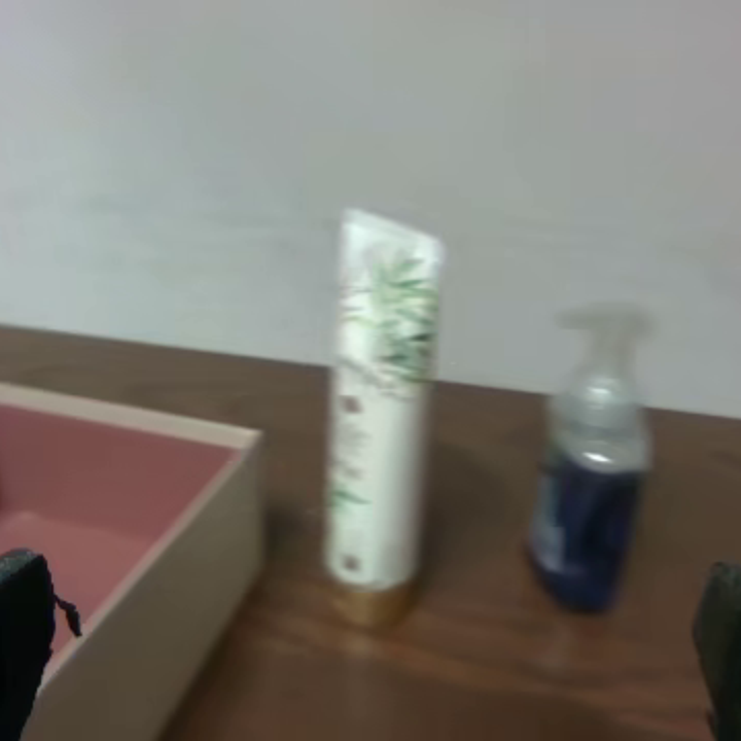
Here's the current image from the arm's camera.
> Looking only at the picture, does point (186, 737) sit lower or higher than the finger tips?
lower
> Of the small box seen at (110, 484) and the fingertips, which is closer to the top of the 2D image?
the small box seen at (110, 484)
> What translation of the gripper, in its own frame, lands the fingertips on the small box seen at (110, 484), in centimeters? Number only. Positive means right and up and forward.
-15.5, -15.8, 26.0
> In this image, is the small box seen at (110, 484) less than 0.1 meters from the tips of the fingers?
no
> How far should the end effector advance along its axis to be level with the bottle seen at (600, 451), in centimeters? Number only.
22.1
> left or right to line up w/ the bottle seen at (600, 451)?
right
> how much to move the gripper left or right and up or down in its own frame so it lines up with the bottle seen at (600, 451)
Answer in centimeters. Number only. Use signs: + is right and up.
11.8, -11.0
